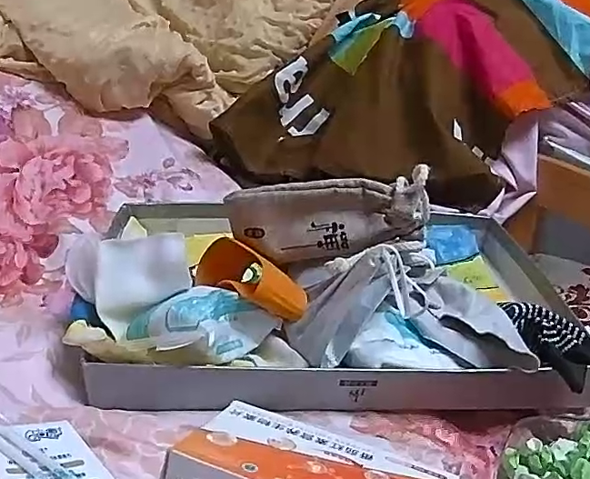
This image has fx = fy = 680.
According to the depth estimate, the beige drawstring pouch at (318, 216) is 19.2 in from the camera.
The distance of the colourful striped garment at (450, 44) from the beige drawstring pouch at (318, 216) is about 13.4 in.
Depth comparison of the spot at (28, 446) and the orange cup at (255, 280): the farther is the orange cup at (255, 280).
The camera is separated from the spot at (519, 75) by 27.5 in.
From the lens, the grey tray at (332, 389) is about 16.2 in away.
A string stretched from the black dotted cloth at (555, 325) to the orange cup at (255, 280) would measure 8.3 in.
